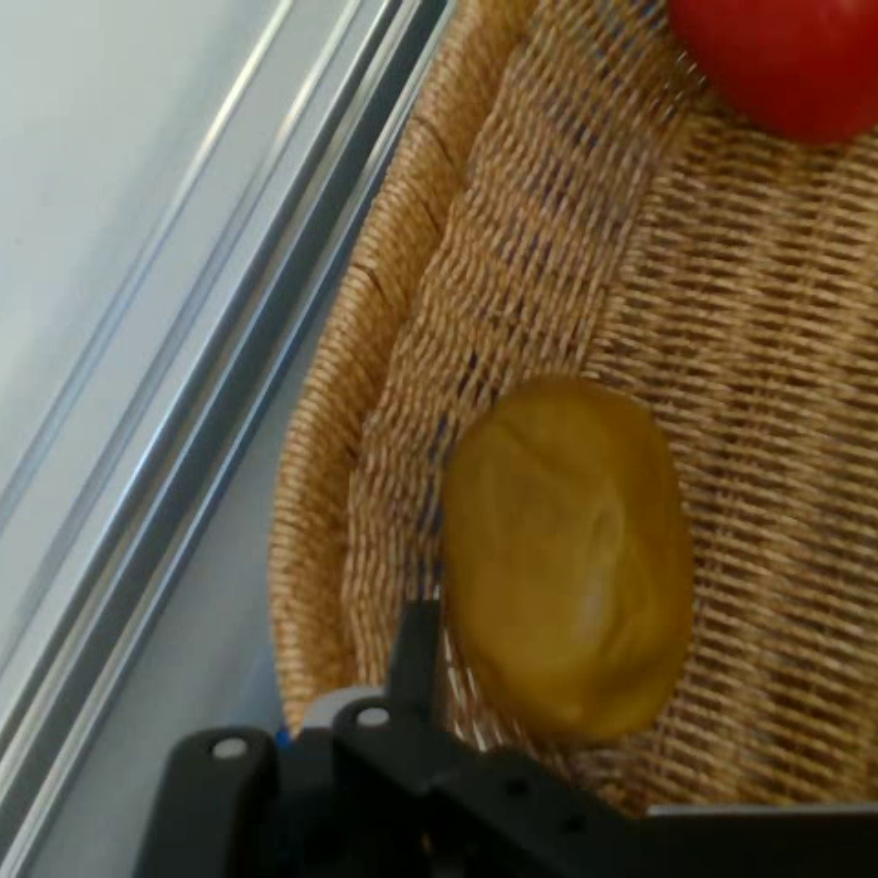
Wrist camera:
A gripper closing on the brownish-yellow potato needs an opening of about 2.3 inches.
Measured along its longest side, the brownish-yellow potato is about 3.4 inches.
The estimated depth of the brownish-yellow potato from the camera is 9.7 inches.
